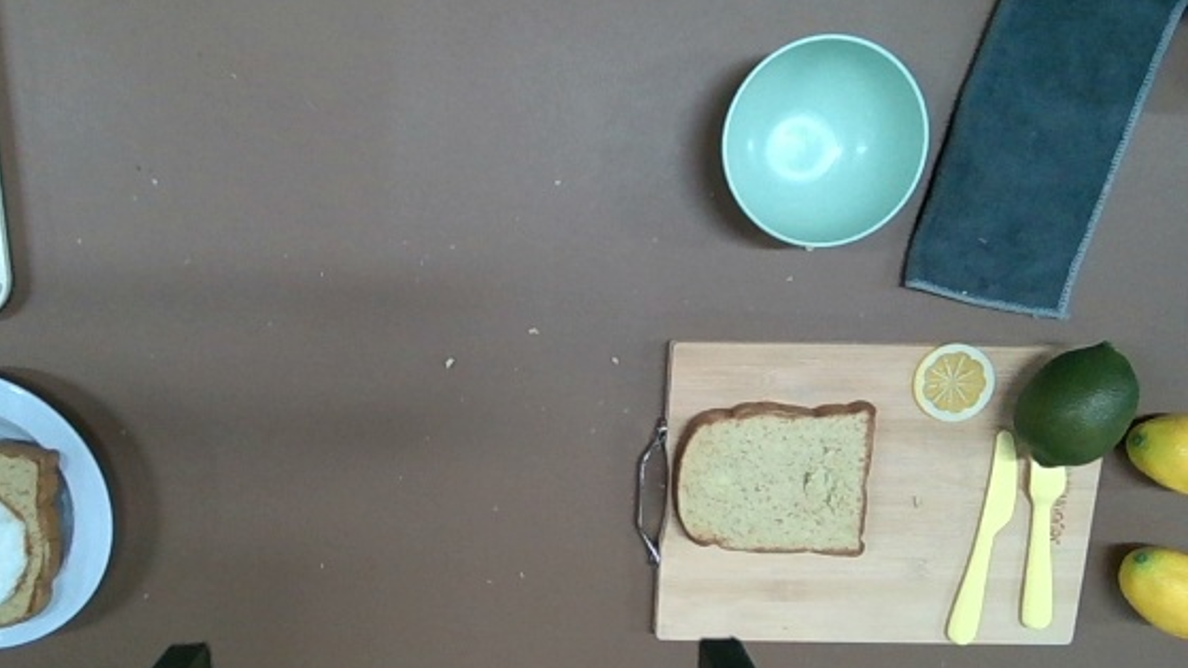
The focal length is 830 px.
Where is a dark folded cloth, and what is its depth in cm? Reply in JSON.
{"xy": [1042, 128], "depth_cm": 57.1}
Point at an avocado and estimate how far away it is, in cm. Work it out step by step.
Pixel: (1074, 403)
Edges: (1030, 454), (1126, 358)
Size in the image = sqrt((1126 - 1030)^2 + (454 - 358)^2) = 136 px
Real size ≈ 8.7 cm
Distance = focal length * real size / size in the image = 830 * 8.7 / 136 = 53.1 cm
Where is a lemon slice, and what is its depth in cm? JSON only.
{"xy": [953, 381], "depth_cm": 59.8}
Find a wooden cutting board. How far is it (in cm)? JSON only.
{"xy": [870, 598], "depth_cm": 63.6}
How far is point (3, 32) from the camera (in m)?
0.57
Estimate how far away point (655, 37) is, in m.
0.57
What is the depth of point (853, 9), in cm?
56.4
